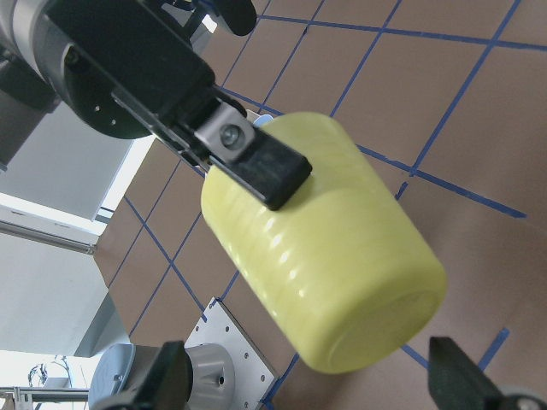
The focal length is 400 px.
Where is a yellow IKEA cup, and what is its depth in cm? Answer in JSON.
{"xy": [338, 265], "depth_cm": 14.8}
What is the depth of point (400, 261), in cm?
14.7
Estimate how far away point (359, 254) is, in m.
0.148
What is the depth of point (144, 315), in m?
1.069
